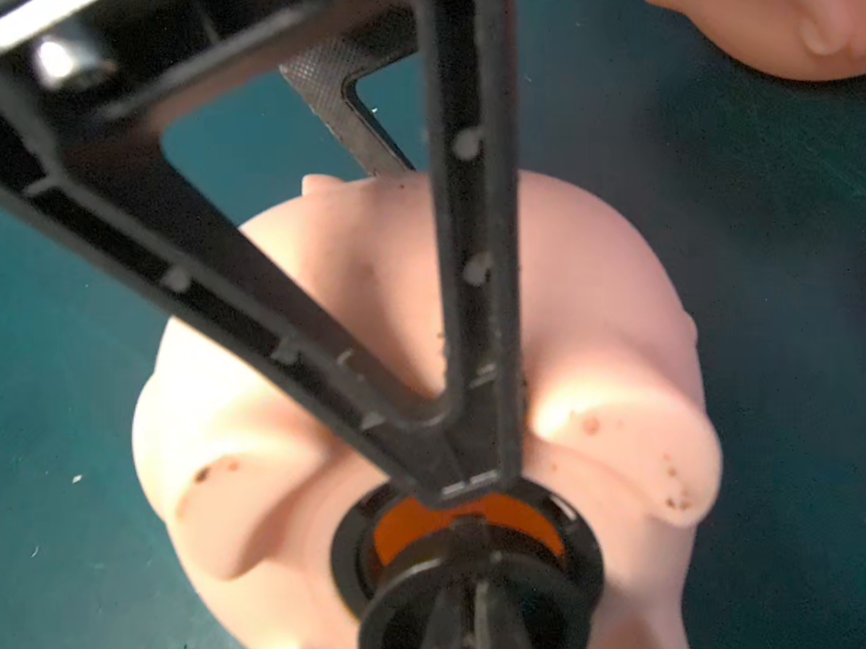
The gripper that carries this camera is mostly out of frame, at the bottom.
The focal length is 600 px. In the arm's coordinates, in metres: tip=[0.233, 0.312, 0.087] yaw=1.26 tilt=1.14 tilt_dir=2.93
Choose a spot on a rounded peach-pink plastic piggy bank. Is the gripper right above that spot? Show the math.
Rounded peach-pink plastic piggy bank: at (250, 478)
Where the gripper would land: (459, 623)
Gap right in the image ~ -0.027 m
Gap up in the image ~ 0.015 m
Image right, in the arm's axes = (cos(yaw), sin(yaw)) = (cos(1.26), sin(1.26)) = (0.306, 0.952)
Image up, in the arm's axes = (-sin(yaw), cos(yaw)) = (-0.952, 0.306)
Move = gap right * image right + gap up * image up = -0.027 * (0.306, 0.952) + 0.015 * (-0.952, 0.306) = (-0.023, -0.021) m
Target = tip + move = (0.233, 0.312) + (-0.023, -0.021) = (0.210, 0.291) m
Distance to move = sqrt((-0.023)**2 + (-0.021)**2) = 0.031 m
Lined up (within 0.02 m)? 0.031 >= 0.02, so no
